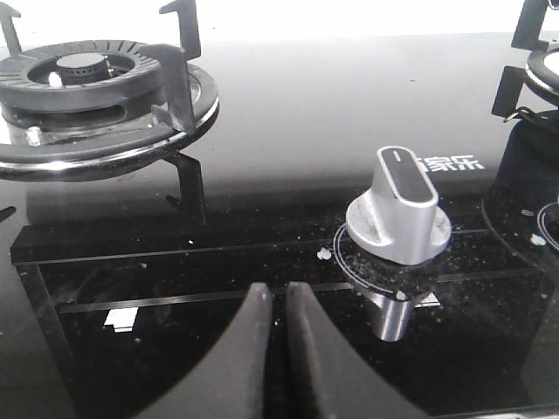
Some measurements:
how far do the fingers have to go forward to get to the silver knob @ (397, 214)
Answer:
About 5.4cm
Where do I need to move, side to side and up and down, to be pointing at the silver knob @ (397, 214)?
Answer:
Right: 4.7cm, up: 0.6cm
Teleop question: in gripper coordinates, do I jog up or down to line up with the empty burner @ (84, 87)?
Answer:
Up
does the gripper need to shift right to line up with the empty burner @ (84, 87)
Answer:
No
